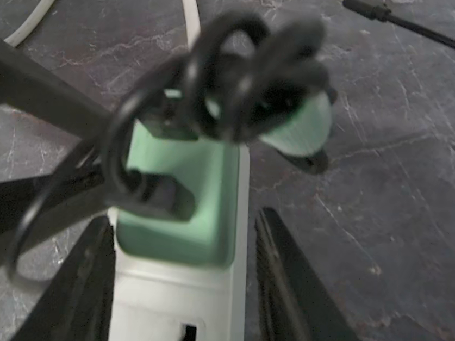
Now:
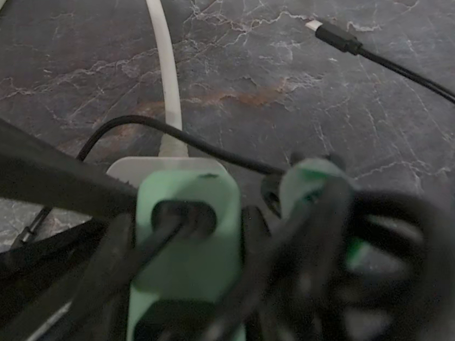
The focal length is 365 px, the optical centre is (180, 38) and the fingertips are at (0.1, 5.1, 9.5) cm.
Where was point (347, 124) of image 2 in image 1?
[376, 95]
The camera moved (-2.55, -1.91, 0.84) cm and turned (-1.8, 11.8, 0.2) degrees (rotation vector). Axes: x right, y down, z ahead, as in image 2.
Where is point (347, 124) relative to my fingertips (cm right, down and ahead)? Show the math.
Same point in image 1: (376, 95)
Lens distortion: small
With the camera's turn undone = (376, 95) rotated by (1.8, -11.8, -0.2) degrees = (287, 79)
Parallax in x = 287 - 347 = -60 px
Pixels from centre = 287 - 180 = 107 px
Depth = (focal length * move right - pixels from centre * move ahead) / parallax = (365 * (-2.55) - 107 * 0.84) / (-60) = (-930.75 - 89.88) / (-60) = -1020.63 / (-60) = 17.0 cm
Right of the camera ≈ 7.8 cm
Down from the camera ≈ 3.7 cm
Offset = (right, down, depth) - fingertips = (7.8, 3.7, 17.0) - (0.1, 5.1, 9.5) = (7.7, -1.4, 7.5) cm
Between the fingers? no
